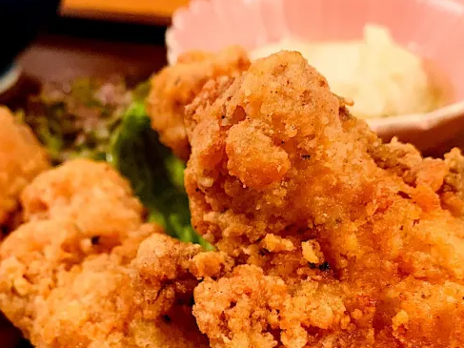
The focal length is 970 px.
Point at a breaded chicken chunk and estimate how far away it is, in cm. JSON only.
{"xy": [384, 323], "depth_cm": 16.7}
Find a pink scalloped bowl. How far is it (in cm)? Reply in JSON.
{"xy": [346, 14], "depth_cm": 29.2}
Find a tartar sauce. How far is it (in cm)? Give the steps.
Location: (368, 72)
Edges: (255, 50), (440, 97)
Size in pixels = √((440 - 255)² + (97 - 50)²) = 191 px
Actual size ≈ 5.0 cm
Distance from the camera = focal length · actual size / size in pixels = 970 · 5.0 / 191 = 25.4 cm
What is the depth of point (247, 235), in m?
0.172
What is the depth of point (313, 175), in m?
0.167
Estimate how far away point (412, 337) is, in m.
0.164
